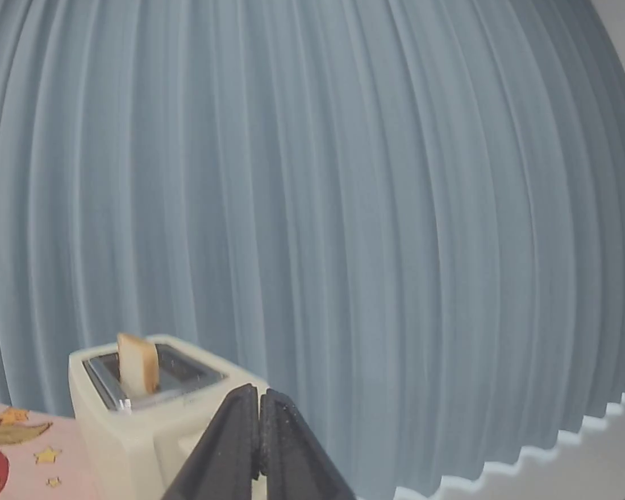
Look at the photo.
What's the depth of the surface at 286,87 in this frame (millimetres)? 841
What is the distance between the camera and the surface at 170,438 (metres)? 0.140
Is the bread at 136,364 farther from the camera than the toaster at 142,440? yes
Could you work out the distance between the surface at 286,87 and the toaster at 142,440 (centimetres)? 93.9
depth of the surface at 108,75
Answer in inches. 30.5
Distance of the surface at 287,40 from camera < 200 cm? yes
